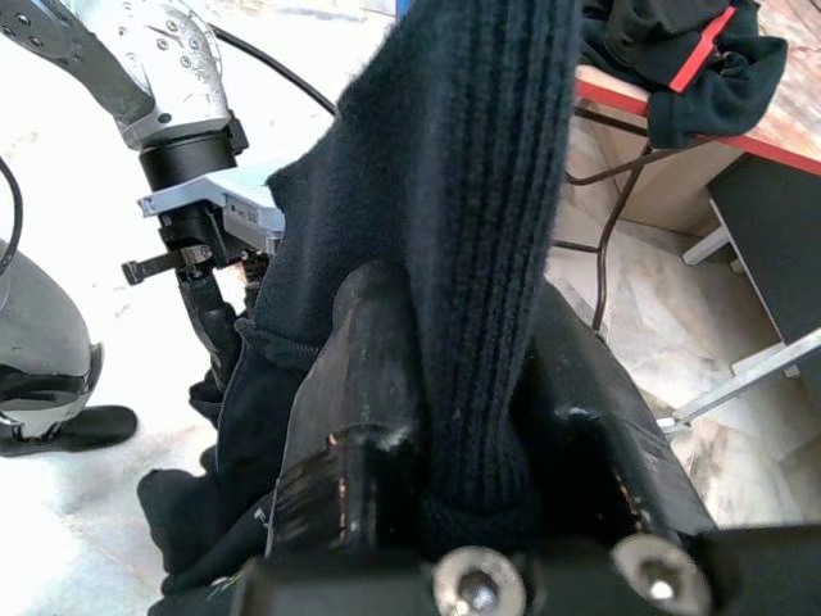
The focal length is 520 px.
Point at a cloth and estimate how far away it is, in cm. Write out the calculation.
Location: (711, 73)
Endpoints: (611, 73), (781, 73)
Size in the image = 781 - 611 = 170 px
Real size: about 17.7 cm
Distance from the camera = focal length * real size / size in the image = 520 * 17.7 / 170 = 54.1 cm
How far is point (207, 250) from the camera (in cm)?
26.9
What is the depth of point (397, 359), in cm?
6.3
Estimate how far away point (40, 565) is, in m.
0.723
